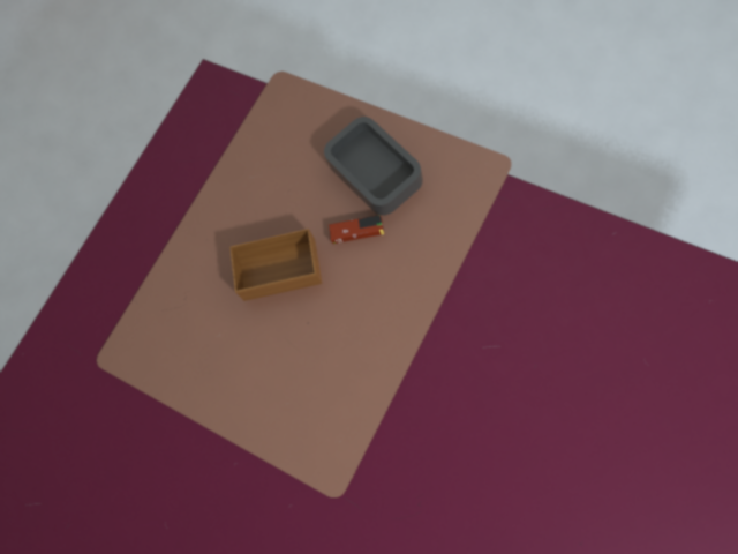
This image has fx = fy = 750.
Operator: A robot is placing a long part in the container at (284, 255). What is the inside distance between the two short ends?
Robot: 3.5 inches
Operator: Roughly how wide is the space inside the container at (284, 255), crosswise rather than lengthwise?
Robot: 2.1 inches
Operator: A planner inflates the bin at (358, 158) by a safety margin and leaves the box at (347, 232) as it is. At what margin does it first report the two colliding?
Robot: 0.2 inches
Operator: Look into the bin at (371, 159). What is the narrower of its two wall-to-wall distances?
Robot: 2.3 inches
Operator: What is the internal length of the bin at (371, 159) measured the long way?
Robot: 3.8 inches
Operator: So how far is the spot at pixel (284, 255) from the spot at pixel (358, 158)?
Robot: 5.8 inches
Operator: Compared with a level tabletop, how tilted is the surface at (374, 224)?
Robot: 1°
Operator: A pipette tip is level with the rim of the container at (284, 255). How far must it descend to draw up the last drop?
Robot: 1.2 inches
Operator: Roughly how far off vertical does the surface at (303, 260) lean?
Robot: 90°
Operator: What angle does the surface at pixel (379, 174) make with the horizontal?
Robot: 0°
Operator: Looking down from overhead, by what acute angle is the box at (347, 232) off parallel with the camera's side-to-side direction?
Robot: 8°
